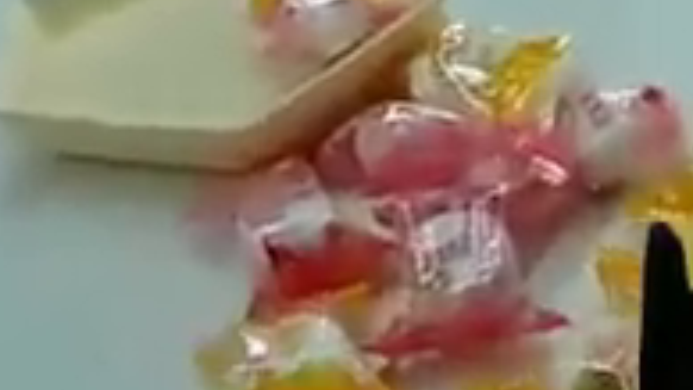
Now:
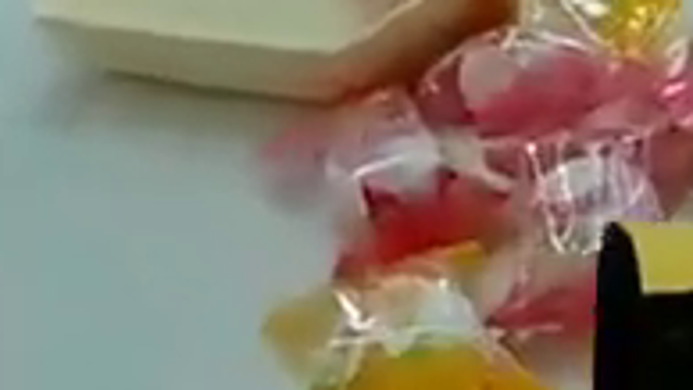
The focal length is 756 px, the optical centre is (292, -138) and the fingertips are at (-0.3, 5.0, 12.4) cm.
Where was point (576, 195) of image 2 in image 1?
[440, 244]
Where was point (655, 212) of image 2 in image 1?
[512, 255]
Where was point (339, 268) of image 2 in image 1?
[251, 310]
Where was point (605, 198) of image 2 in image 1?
[465, 247]
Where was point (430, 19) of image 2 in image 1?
[330, 94]
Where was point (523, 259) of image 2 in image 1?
[403, 297]
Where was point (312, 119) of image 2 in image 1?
[228, 187]
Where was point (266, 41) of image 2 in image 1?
[188, 122]
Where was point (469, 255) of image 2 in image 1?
[359, 295]
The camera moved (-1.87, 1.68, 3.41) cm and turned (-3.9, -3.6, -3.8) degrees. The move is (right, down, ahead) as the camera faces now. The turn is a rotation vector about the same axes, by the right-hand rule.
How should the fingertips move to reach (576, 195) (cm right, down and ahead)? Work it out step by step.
Same point in image 1: (440, 244)
Lens distortion: too large to triangulate
Depth by eye ≈ 14.6 cm
Right of the camera ≈ 6.3 cm
Down from the camera ≈ 7.3 cm
Offset = (right, down, depth) − fingertips = (6.3, 7.3, 14.6) − (-0.3, 5.0, 12.4) = (6.6, 2.3, 2.2) cm
Would the fingertips close on that exact spot? no
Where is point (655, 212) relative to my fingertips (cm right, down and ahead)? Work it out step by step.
Same point in image 1: (512, 255)
Lens distortion: too large to triangulate
Depth by eye ≈ 13.9 cm
Right of the camera ≈ 8.0 cm
Down from the camera ≈ 7.7 cm
Offset = (right, down, depth) − fingertips = (8.0, 7.7, 13.9) − (-0.3, 5.0, 12.4) = (8.3, 2.7, 1.5) cm
Would the fingertips close on that exact spot? no
